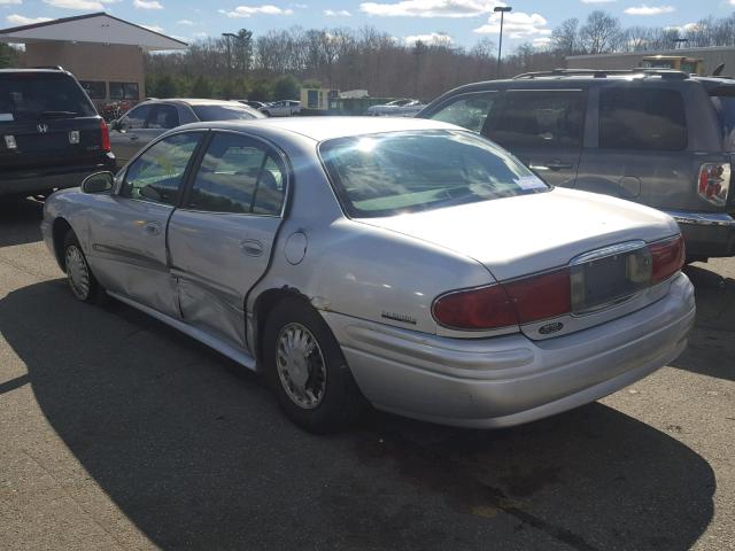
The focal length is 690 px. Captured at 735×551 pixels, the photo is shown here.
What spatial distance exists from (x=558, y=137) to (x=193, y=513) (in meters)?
4.72

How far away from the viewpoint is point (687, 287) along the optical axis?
350 cm

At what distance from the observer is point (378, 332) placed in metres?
2.91

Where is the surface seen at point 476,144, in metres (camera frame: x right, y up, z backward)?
(0.65, 0.79, -4.13)

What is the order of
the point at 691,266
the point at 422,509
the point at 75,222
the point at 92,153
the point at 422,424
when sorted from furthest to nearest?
the point at 92,153, the point at 691,266, the point at 75,222, the point at 422,424, the point at 422,509

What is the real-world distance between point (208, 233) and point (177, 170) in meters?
0.74

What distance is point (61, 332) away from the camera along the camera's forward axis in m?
5.02

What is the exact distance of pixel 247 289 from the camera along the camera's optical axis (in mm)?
3582

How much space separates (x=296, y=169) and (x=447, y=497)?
1.73 metres

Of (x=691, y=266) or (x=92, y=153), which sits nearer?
(x=691, y=266)

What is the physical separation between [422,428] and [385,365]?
0.77 metres

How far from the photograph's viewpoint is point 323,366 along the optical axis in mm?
3250

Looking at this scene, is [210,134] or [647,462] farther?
[210,134]

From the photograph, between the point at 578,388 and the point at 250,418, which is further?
the point at 250,418

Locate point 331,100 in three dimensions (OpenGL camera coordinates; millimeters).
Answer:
(-2759, 13359, -52344)

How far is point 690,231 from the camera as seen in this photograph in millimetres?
5371

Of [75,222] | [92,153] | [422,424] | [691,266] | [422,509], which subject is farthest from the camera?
[92,153]

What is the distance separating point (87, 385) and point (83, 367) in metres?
0.30

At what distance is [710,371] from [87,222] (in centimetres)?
445

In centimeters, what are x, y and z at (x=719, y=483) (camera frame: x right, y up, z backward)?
(153, -91, -298)

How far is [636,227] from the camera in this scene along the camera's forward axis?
10.6ft

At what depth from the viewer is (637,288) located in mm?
3162

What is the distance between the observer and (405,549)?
2.56m
